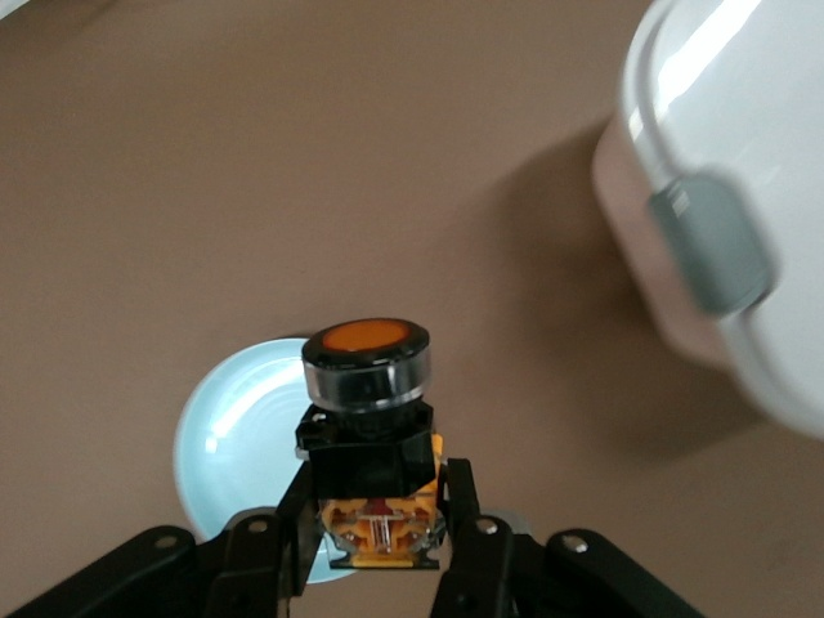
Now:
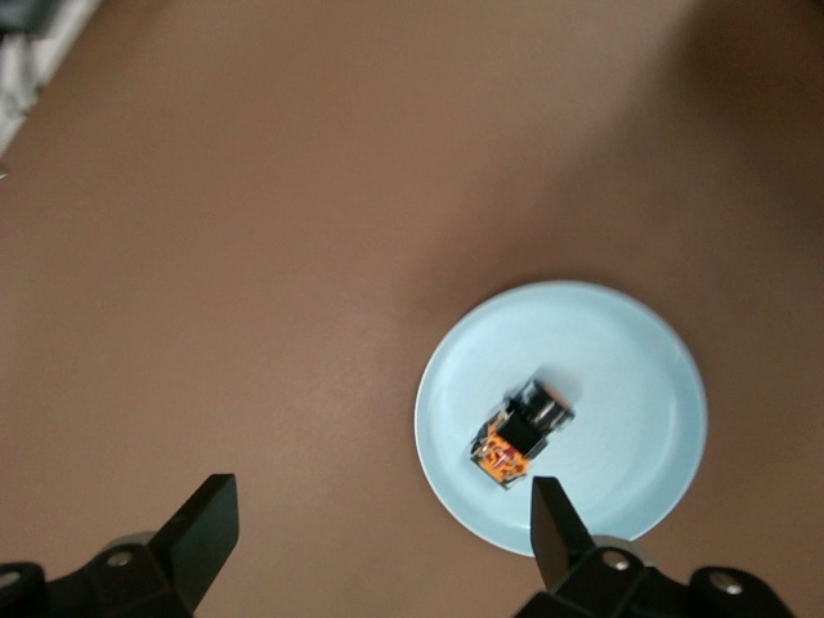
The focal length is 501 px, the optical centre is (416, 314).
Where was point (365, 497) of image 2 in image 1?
[127, 468]
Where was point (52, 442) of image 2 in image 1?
out of view
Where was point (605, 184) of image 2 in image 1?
[409, 284]
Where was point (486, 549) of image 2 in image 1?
hidden
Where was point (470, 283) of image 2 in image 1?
[278, 322]
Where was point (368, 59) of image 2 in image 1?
[264, 116]
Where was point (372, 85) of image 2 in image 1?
[260, 137]
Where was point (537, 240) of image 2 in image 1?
[342, 307]
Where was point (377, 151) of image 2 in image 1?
[245, 189]
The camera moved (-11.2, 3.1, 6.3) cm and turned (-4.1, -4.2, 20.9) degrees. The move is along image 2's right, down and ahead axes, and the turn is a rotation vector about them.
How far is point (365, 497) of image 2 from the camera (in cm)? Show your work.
In image 1: (127, 468)
Lens distortion: small
Corrected for the turn = (127, 468) rotated by (4.1, 4.2, -20.9) degrees = (242, 506)
Disparity in x = 242 - 365 = -123 px
Pixels from centre = 242 - 416 = -174 px
Depth = (focal length * move right - pixels from centre * move ahead) / disparity = (501 * (-11.2) - (-174) * 6.3) / (-123) = (-5611.2 - (-1096.2)) / (-123) = -4515 / (-123) = 36.7 cm
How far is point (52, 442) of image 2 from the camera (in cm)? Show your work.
In image 1: out of view, so can't triangulate
Depth by eye ≈ 38.1 cm
